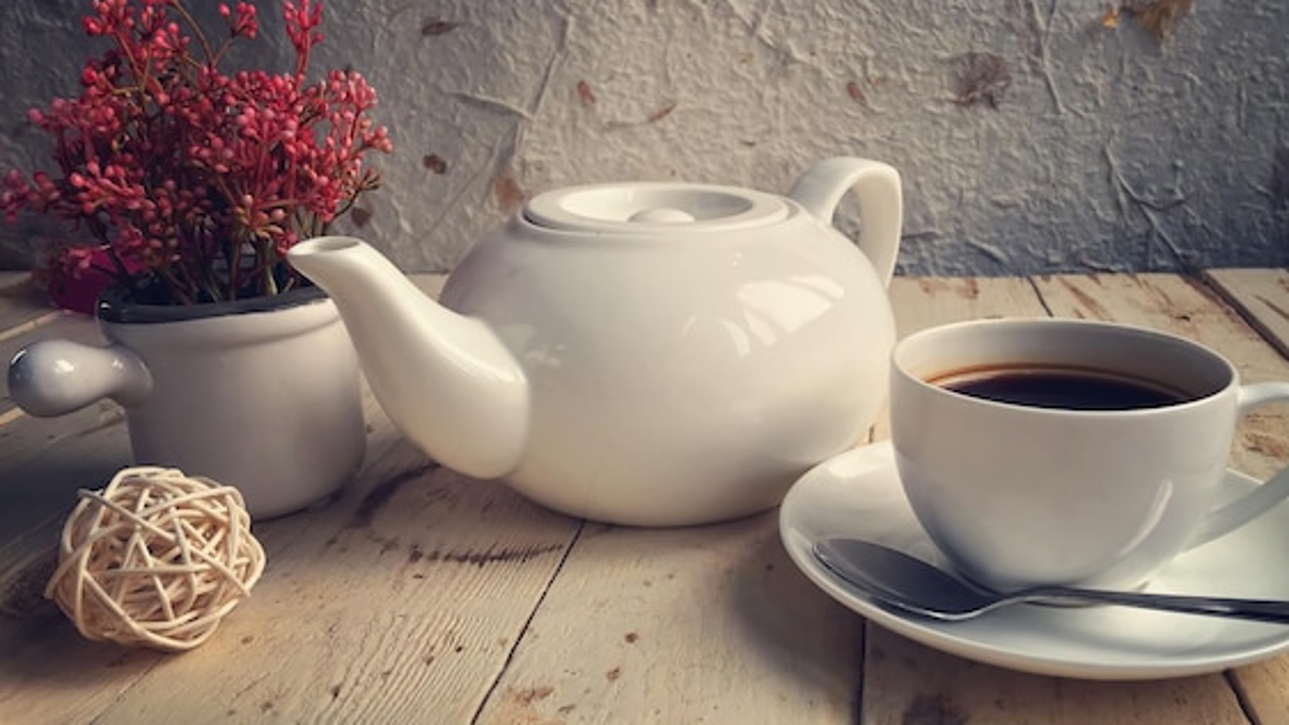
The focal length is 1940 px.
distance from the white saucer near (1095, 627) to the white coffee cup near (1076, 453)?
about 5.2 cm
Compute the real length of the white ceramic vase.
about 11.2 cm
Based on this photo, what's the distance between the white ceramic vase near (221, 391) and the white ceramic teapot near (638, 342)?
about 13.6 cm
